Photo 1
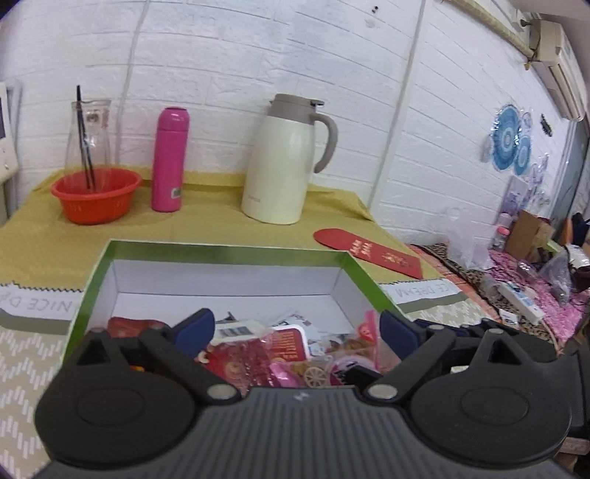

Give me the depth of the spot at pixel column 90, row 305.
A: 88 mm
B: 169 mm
B: 169 mm
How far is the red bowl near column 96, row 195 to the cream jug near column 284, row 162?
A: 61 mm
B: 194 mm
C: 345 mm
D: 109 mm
C: 345 mm
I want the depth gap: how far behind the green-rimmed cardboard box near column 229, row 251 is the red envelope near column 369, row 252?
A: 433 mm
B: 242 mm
B: 242 mm
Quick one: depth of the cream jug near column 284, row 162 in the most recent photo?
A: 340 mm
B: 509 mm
B: 509 mm
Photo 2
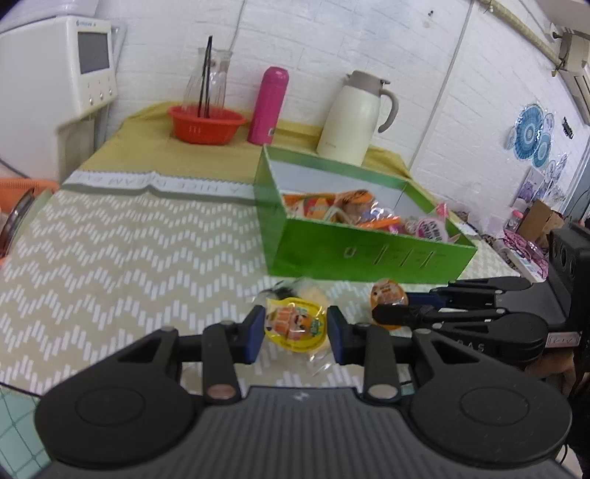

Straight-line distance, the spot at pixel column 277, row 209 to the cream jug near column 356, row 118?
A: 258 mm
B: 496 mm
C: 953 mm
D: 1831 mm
B: 496 mm
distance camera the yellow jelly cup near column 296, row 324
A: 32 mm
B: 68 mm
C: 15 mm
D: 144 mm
D: 144 mm
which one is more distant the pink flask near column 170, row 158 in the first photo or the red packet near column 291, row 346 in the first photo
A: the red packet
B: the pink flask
B: the pink flask
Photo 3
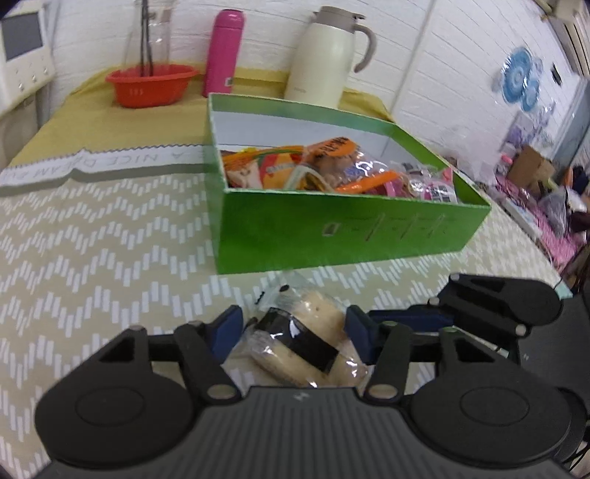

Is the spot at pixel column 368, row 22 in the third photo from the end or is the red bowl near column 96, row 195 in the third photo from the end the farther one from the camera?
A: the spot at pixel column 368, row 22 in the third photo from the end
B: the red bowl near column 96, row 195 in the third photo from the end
A: the spot at pixel column 368, row 22 in the third photo from the end
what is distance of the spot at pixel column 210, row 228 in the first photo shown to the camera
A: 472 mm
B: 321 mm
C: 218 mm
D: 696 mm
A: 472 mm
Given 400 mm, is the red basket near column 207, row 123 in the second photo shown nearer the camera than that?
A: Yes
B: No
B: No
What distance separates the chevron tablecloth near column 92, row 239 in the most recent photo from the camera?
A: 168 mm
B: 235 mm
A: 168 mm
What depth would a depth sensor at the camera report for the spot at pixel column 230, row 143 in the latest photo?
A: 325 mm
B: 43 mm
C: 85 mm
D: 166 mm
A: 325 mm
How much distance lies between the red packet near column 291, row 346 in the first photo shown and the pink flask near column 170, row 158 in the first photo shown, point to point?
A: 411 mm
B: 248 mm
A: 411 mm
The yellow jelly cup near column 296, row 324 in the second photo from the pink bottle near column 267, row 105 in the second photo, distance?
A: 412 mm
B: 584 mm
B: 584 mm
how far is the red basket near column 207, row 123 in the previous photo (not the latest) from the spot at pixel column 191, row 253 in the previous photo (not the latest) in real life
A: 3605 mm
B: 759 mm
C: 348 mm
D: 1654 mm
C: 348 mm
